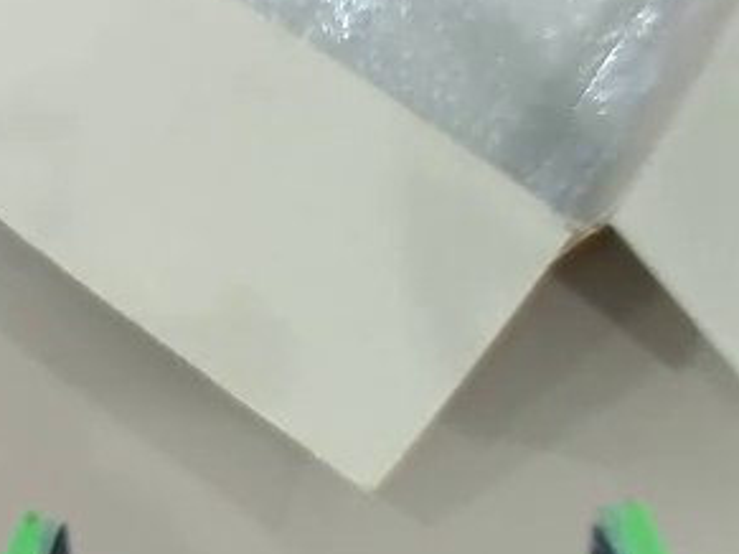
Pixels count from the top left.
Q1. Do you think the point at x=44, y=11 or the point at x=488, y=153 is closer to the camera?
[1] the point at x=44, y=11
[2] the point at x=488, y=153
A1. 1

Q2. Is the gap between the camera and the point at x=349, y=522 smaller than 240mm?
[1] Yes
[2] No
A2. 2

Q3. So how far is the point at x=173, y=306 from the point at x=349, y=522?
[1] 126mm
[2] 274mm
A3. 1

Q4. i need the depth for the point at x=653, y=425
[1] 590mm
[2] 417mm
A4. 2

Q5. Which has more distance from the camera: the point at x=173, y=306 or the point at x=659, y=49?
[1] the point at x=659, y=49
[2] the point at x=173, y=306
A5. 1

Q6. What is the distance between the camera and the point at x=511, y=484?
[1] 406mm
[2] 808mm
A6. 1

